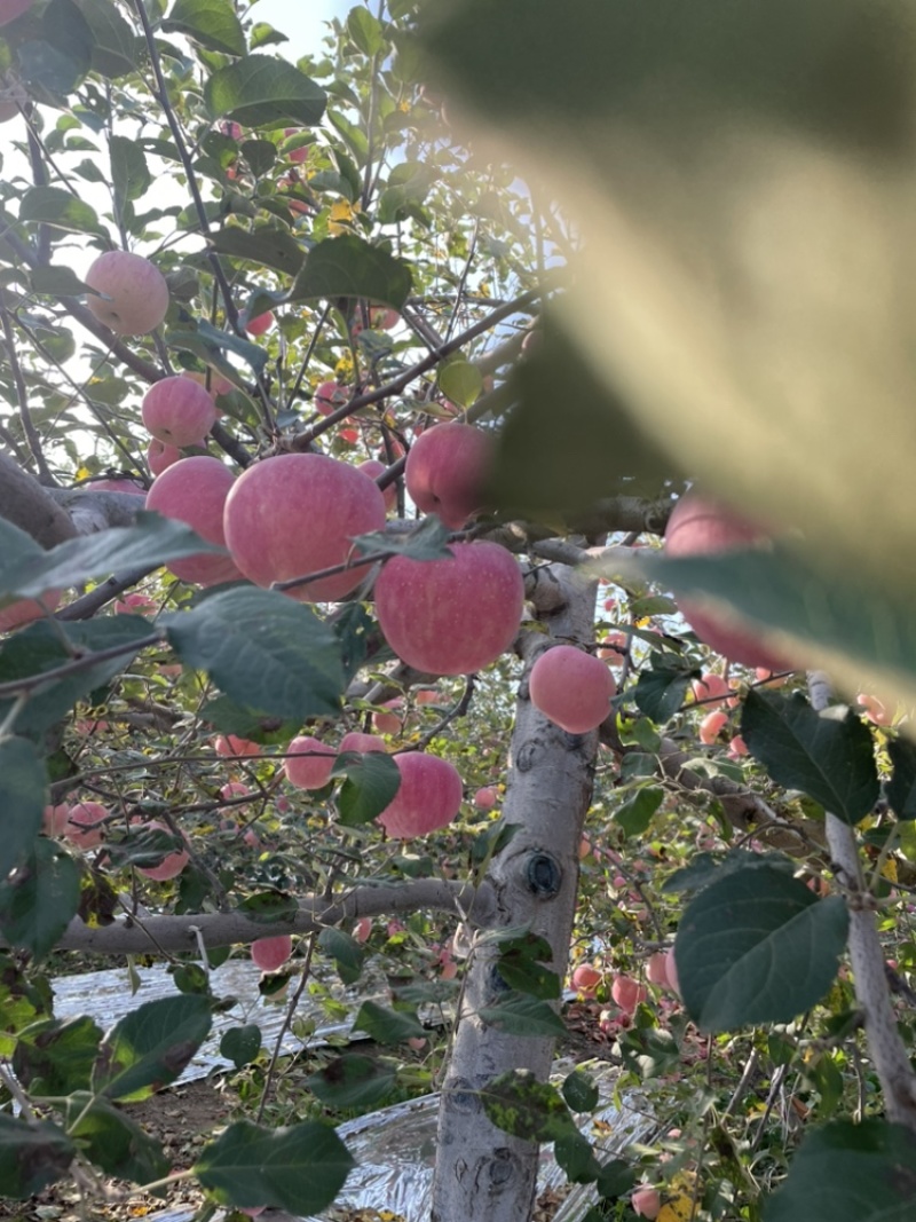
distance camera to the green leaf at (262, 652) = 21.1 inches
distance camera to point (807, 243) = 12.4 inches
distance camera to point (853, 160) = 12.3 inches
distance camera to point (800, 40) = 12.4 inches
